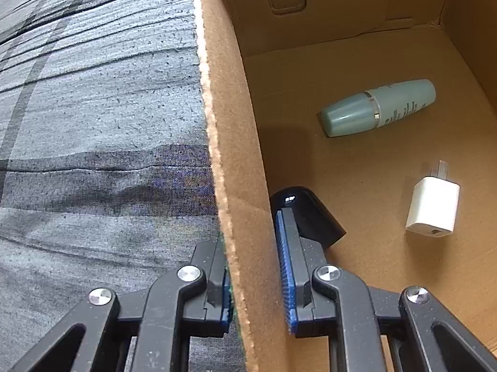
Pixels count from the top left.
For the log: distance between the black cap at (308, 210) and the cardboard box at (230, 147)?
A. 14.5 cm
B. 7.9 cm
B
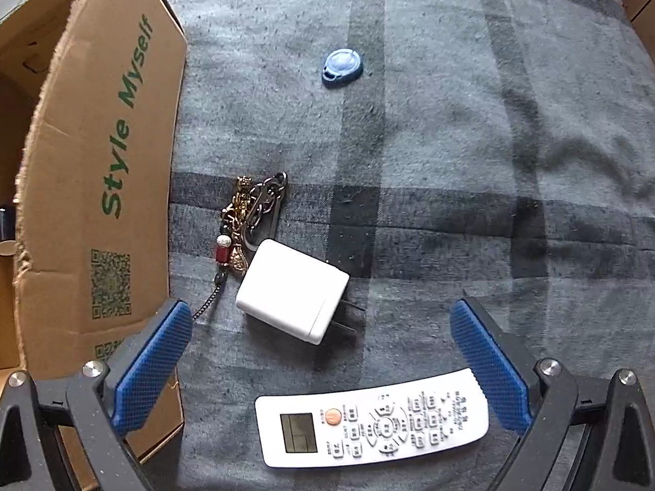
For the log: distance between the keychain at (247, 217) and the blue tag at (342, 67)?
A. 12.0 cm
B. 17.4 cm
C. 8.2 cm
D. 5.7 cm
A
